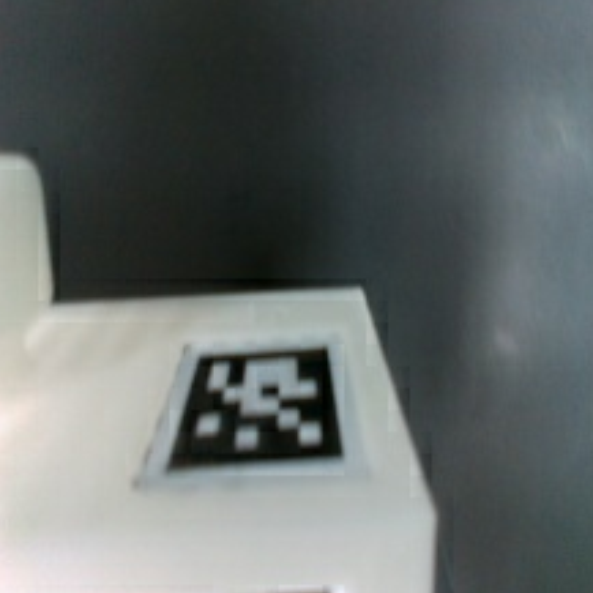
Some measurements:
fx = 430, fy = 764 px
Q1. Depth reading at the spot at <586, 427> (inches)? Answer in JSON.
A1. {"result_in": 4.5}

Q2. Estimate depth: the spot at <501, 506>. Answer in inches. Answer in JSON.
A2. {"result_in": 4.6}

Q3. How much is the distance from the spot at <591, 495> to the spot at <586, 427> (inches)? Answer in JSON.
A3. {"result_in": 0.5}

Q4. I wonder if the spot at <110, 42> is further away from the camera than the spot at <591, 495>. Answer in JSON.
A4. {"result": false}

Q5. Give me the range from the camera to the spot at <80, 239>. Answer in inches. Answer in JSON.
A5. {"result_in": 3.9}

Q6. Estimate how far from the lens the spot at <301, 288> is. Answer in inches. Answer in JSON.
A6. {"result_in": 4.1}

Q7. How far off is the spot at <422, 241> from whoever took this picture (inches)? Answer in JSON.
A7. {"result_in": 4.1}

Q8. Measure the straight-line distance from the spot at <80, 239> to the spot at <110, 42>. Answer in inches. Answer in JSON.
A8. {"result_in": 1.0}

